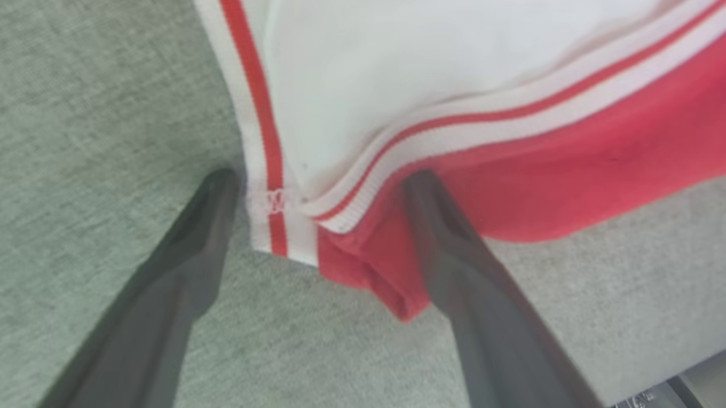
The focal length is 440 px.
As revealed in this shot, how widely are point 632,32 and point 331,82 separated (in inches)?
2.45

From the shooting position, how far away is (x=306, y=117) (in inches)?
3.22

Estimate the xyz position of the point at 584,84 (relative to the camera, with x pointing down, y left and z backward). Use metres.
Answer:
(-0.025, -0.047, -0.091)

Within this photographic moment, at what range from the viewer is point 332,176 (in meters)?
0.090

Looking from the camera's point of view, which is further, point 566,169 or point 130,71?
point 566,169

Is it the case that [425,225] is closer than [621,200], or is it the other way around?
[425,225]

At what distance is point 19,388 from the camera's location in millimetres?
108

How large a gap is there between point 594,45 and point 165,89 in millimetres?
85

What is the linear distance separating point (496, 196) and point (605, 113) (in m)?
0.029

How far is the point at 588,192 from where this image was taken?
4.16 inches

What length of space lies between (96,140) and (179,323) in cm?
3.8

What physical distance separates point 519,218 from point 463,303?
0.039 meters

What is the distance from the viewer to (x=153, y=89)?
0.248ft

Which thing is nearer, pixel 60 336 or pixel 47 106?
pixel 47 106

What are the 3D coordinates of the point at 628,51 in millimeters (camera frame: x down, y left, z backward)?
(-32, -55, -88)

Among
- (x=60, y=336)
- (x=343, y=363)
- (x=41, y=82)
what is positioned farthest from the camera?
(x=343, y=363)

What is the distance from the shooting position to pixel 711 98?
0.319ft

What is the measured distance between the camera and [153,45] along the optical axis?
72 mm

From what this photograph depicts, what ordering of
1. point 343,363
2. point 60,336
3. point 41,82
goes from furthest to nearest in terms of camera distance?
1. point 343,363
2. point 60,336
3. point 41,82

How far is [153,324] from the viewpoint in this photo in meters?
0.071

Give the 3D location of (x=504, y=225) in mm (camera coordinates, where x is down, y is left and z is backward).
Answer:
(5, -34, -107)

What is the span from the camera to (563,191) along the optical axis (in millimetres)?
105

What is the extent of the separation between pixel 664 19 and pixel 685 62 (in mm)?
12
